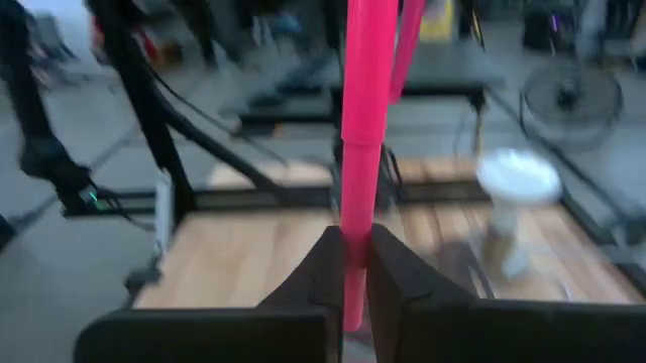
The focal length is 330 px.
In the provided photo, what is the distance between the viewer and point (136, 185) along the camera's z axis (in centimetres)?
244.3

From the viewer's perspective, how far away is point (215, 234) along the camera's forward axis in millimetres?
622

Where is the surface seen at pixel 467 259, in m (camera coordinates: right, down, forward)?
(0.196, 0.101, 0.430)

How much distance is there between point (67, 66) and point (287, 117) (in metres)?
5.539

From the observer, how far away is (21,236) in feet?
6.723

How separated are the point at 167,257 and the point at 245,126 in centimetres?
50.5

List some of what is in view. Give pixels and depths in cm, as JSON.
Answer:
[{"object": "pink marker", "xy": [360, 141], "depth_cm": 8.8}]

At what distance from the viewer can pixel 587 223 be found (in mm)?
532

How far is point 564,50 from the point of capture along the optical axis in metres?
4.081

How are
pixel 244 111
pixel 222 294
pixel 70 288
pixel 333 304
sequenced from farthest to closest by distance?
pixel 70 288
pixel 244 111
pixel 222 294
pixel 333 304

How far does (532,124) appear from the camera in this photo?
8.915 ft

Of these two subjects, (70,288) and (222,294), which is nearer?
(222,294)

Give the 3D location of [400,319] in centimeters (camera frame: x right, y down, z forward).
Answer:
(1.6, 2.7, 6.5)

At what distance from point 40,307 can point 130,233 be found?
21.31 inches

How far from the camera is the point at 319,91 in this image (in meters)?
1.010

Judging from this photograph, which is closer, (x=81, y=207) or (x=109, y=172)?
(x=81, y=207)

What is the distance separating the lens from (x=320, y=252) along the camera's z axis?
8.2 centimetres

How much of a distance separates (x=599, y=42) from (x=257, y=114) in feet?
15.821
